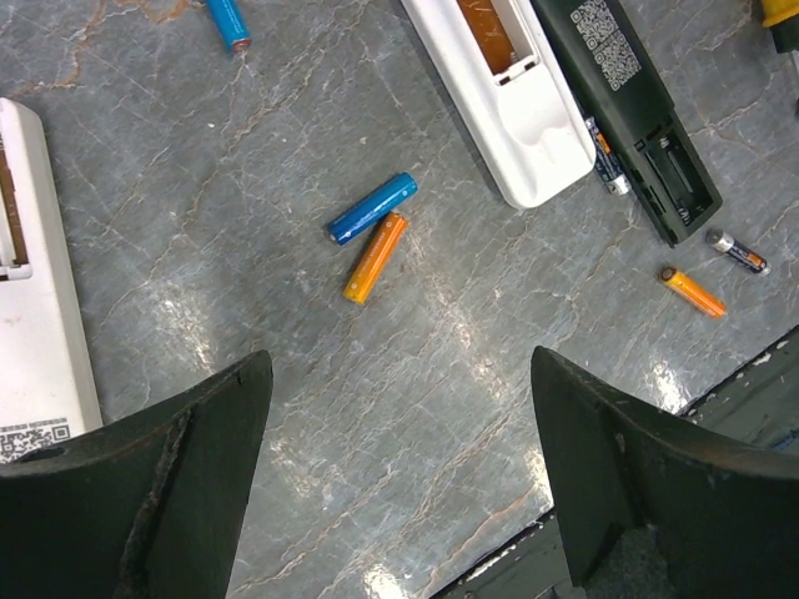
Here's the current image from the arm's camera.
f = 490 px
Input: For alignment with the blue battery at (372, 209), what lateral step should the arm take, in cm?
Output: Left: 1.2 cm
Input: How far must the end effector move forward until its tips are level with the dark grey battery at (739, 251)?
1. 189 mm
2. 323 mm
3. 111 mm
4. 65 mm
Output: 3. 111 mm
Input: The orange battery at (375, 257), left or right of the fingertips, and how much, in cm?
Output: Left: 1.1 cm
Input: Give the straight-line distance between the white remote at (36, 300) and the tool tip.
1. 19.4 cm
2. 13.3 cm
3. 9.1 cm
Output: 2. 13.3 cm
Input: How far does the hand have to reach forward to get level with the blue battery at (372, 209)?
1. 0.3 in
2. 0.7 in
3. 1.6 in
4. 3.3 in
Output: 4. 3.3 in
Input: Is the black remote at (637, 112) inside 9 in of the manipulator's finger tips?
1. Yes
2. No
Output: 1. Yes
